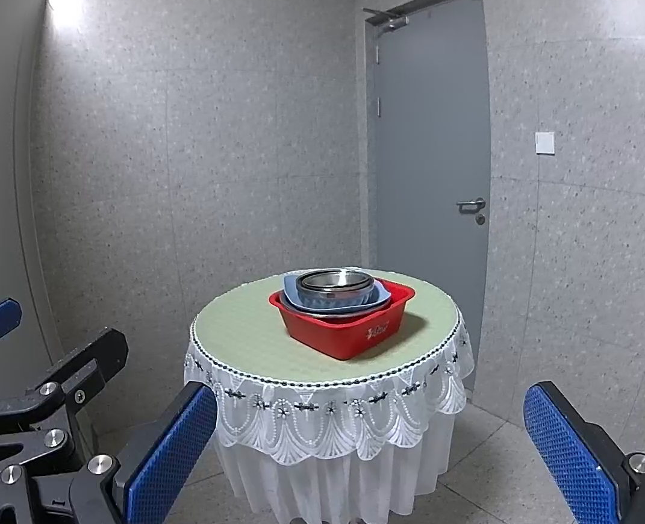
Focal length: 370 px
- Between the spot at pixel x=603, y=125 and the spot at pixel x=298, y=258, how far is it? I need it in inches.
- 70.0 inches
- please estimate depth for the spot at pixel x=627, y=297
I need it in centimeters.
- 115.0 centimeters
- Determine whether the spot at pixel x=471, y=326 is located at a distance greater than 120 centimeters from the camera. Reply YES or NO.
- YES
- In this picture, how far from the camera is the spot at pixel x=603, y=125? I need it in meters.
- 1.122 meters
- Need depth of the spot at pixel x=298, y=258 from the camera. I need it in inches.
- 88.8 inches
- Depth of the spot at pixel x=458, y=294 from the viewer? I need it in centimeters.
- 199.1 centimeters
